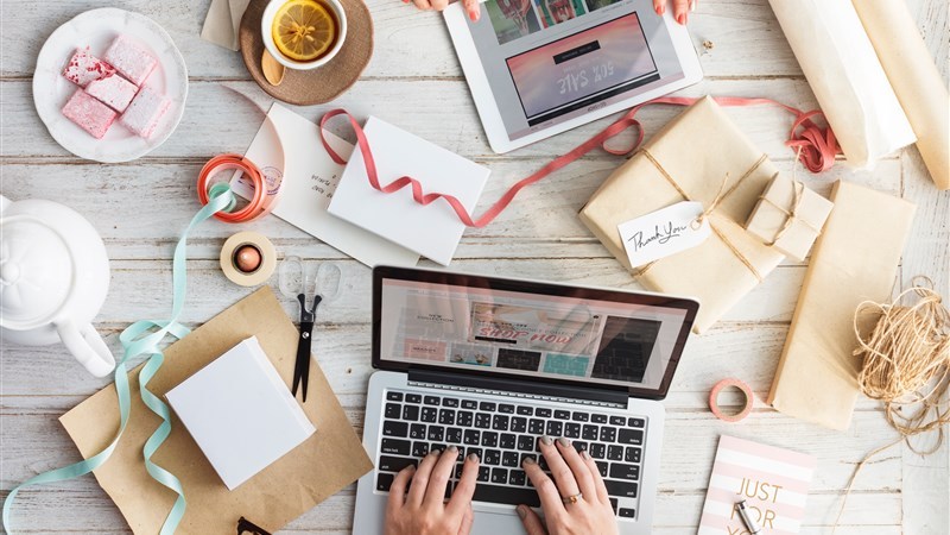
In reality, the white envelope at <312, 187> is 10.5 cm wide.
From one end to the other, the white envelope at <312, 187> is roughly 20.6 cm.
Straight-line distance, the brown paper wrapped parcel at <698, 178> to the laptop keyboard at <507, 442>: 33.8 cm.
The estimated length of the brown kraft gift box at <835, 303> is 25.1 cm.
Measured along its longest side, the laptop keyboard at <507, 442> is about 26.9 cm.
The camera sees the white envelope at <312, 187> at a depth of 108.4 cm.
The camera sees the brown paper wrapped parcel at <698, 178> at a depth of 105.7 cm.
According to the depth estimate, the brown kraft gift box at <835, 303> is 108.4 cm from the camera.
